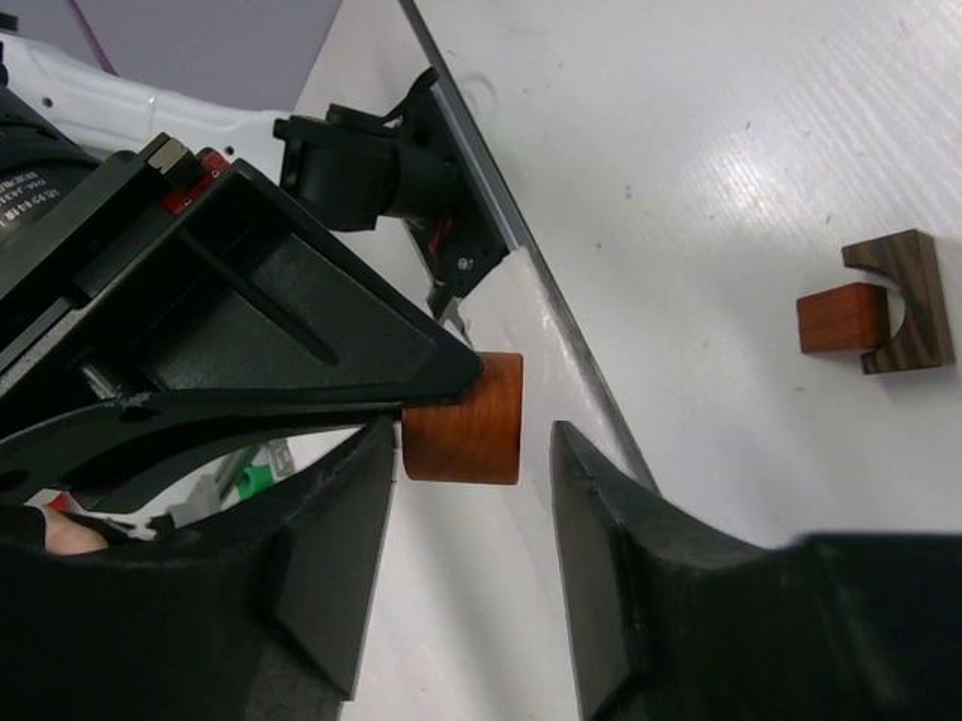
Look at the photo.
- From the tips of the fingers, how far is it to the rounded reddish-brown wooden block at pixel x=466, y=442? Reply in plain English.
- The rounded reddish-brown wooden block at pixel x=466, y=442 is located 0.4 cm from the end effector's fingertips.
